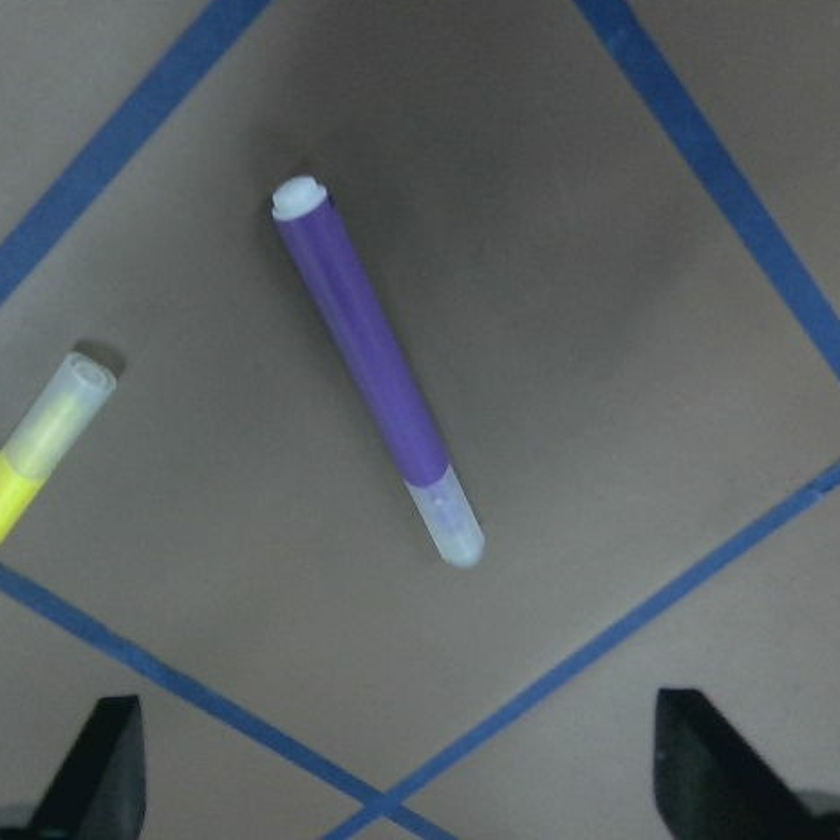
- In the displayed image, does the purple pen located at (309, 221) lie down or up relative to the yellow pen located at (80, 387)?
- Up.
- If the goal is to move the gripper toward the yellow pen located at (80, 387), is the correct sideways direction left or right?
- Left.
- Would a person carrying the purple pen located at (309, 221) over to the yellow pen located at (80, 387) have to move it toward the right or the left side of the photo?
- Left.
